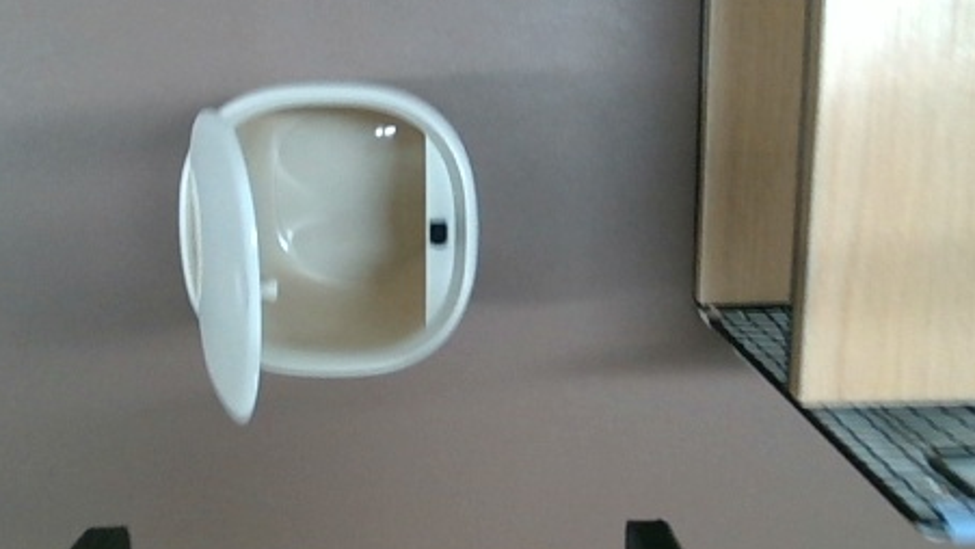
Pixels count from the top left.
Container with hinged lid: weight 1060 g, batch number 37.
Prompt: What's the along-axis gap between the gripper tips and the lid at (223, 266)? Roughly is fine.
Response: 18 cm more.

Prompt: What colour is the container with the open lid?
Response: The container is white or cream.

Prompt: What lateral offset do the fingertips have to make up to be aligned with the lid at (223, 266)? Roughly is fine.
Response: For the lid at (223, 266): 8 cm to the left.

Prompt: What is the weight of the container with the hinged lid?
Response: 1060 g

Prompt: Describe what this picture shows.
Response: A pale, rounded container with its lid open sits on a plain greyish-brown surface, with light wooden panels and a dark wire mesh to the right.

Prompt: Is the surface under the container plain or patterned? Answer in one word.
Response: Plain

